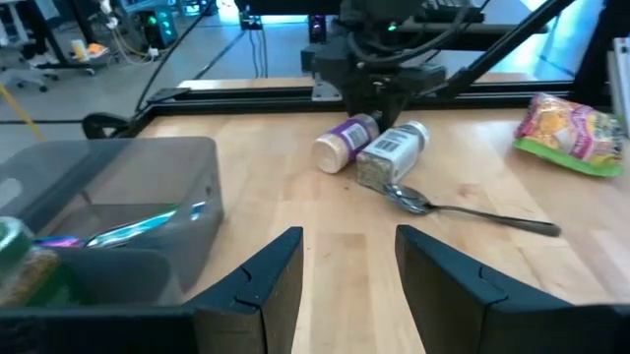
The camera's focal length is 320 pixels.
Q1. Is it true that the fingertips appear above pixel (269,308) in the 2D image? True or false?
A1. True

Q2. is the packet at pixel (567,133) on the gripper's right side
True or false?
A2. True

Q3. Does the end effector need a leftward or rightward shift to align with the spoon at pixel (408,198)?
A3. Right

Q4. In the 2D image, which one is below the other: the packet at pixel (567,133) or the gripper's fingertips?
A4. The gripper's fingertips

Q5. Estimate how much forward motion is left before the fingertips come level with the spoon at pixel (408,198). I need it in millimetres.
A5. 213 mm

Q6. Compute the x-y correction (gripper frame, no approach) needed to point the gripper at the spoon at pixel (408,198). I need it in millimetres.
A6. Right by 84 mm and down by 77 mm

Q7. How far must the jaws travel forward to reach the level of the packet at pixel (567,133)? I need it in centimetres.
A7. 27.8 cm

